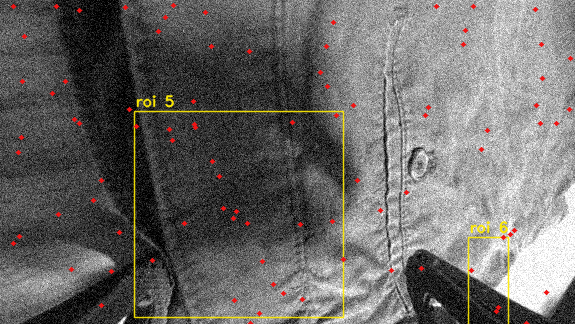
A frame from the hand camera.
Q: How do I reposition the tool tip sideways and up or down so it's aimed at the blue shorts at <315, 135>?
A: The move is 0.4 in right and 1.5 in up.
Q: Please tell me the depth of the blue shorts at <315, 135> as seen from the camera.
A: The camera is 3.9 in from the blue shorts at <315, 135>.
